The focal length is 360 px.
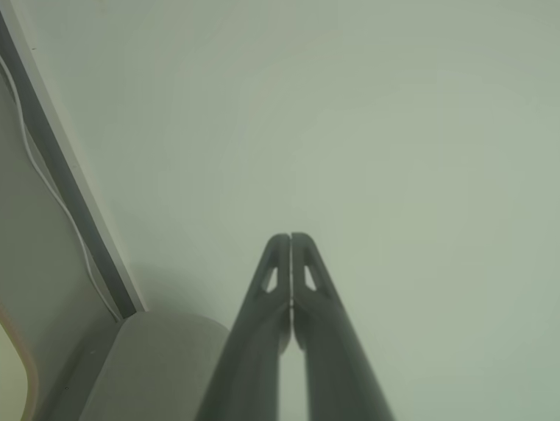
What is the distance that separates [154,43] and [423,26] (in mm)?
421

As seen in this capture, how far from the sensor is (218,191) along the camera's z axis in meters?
0.73

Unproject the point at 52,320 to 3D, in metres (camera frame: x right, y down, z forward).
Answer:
(-0.441, 0.214, 0.705)

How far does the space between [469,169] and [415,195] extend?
0.11m

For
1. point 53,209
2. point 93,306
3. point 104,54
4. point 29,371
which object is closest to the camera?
point 29,371

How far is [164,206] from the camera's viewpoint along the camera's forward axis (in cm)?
76.1

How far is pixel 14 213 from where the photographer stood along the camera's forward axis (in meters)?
0.64

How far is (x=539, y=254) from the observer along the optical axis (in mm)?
723

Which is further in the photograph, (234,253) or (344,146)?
(234,253)

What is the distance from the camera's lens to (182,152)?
69.0 cm

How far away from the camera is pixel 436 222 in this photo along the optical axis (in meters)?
0.71

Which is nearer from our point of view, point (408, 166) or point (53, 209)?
point (408, 166)

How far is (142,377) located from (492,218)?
28.67 inches

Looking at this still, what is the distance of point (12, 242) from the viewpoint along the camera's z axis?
627 millimetres

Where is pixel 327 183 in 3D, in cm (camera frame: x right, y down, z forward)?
(9.5, -5.3, 69.4)

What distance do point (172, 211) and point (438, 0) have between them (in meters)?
0.61

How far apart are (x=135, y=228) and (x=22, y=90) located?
0.33m

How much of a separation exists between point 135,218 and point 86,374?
0.32 metres

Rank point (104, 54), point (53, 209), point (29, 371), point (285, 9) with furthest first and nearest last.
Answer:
point (53, 209), point (104, 54), point (285, 9), point (29, 371)

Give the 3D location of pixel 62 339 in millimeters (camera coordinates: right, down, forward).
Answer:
(-436, 260, 728)

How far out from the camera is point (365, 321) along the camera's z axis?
88.4cm

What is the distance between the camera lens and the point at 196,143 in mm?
677

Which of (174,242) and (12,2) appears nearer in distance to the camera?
(12,2)
